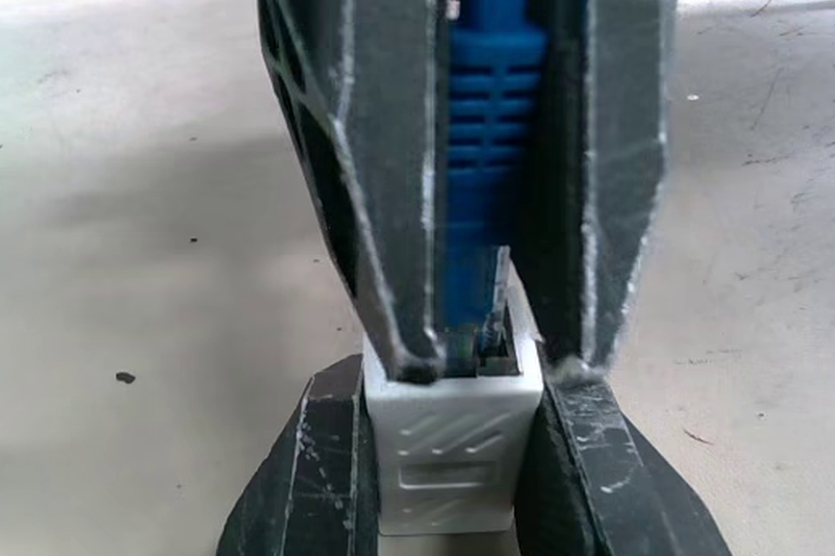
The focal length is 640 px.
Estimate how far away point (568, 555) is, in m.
0.06
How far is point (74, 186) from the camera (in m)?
0.15
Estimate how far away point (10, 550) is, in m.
0.09
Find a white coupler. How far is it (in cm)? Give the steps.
Pixel: (448, 445)
Endpoints: (373, 428), (535, 409)
Size in pixels = √((535 − 373)² + (428 − 409)²) = 163 px
Physical size ≈ 1.9 cm
Depth = focal length × physical size ÷ size in pixels = 640 × 1.9 ÷ 163 = 7.5 cm
